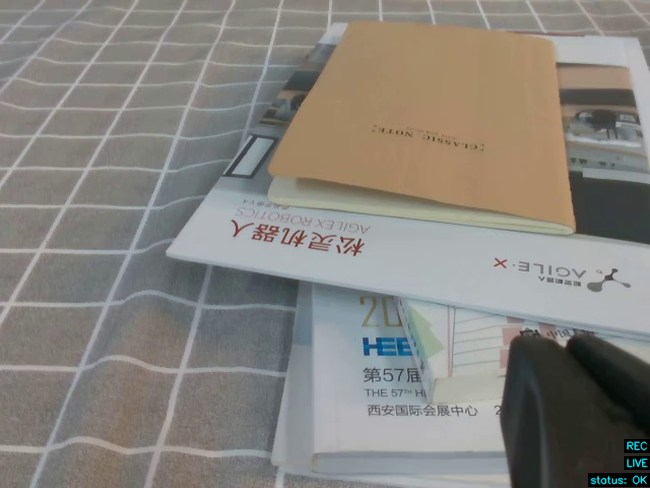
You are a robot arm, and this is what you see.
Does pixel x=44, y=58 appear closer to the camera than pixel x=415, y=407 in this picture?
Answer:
No.
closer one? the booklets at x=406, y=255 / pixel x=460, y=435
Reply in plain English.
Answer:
Going with pixel x=460, y=435.
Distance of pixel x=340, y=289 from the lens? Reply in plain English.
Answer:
About 279 millimeters.
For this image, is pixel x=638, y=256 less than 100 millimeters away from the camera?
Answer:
No.
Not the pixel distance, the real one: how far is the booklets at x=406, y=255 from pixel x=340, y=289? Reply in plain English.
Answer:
roughly 35 millimeters
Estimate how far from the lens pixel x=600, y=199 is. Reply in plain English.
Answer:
Maybe 288 millimeters.
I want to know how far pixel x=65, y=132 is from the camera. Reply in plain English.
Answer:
Estimated at 420 millimeters.
